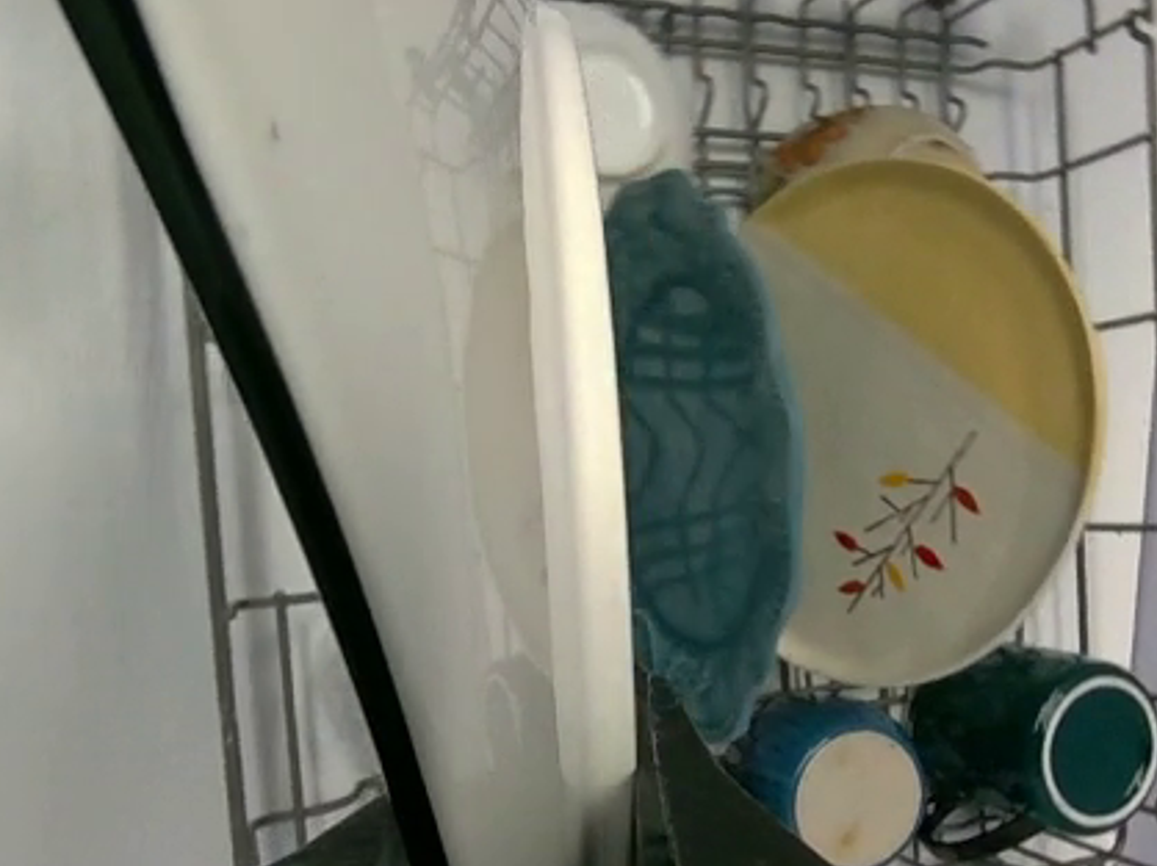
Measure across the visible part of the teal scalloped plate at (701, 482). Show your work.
Physical size ≈ 18.3 cm
Opposite edges: (690, 176), (733, 736)
Size in the image = √((733 − 690)² + (736 − 176)²) = 562 px
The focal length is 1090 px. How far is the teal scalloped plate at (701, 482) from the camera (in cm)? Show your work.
Distance from the camera = focal length × physical size / size in the image = 1090 × 18.3 / 562 = 35.5 cm
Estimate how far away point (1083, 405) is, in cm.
36.7
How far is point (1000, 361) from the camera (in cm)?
39.0
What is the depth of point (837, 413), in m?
0.445
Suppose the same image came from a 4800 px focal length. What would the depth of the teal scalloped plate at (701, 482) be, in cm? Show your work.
Distance from the camera = focal length × physical size / size in the image = 4800 × 18.3 / 562 = 156.3 cm
